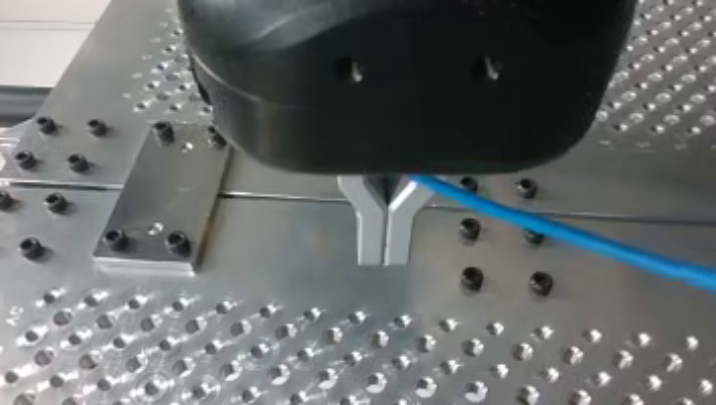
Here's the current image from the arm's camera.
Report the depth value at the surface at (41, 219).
Approximately 30.9cm.

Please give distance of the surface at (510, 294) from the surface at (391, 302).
Approximately 5.4cm.

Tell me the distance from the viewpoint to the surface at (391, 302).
Approximately 27.5cm.

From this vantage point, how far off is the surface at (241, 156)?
Approximately 34.0cm.

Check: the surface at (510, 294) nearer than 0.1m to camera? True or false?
False.

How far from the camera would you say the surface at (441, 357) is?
Approximately 25.7cm.

